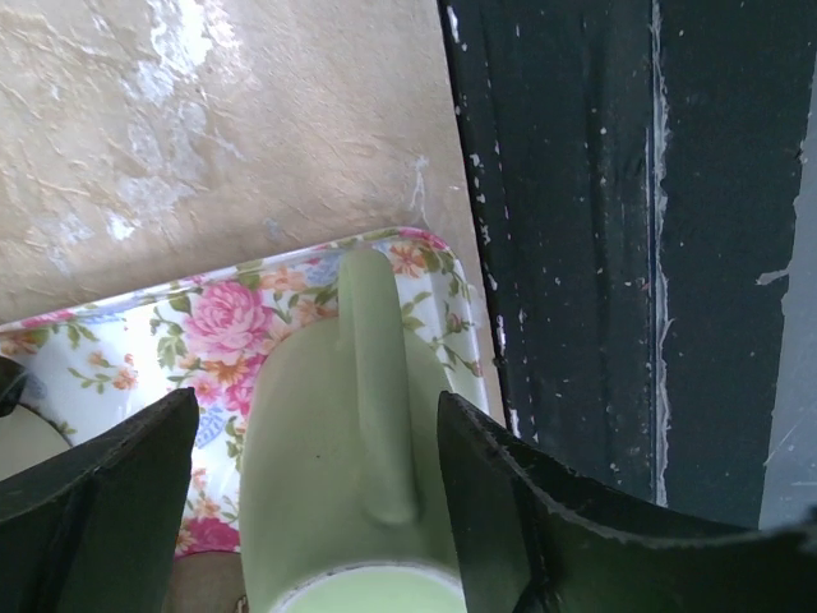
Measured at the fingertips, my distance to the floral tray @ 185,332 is 8.3 centimetres.
